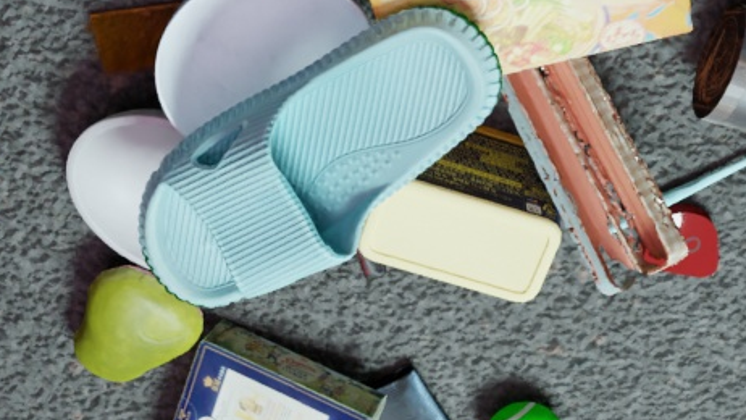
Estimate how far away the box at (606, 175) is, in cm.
98.7
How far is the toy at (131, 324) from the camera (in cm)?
110.6
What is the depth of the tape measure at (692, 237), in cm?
108.1
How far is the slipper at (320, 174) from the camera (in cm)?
92.0
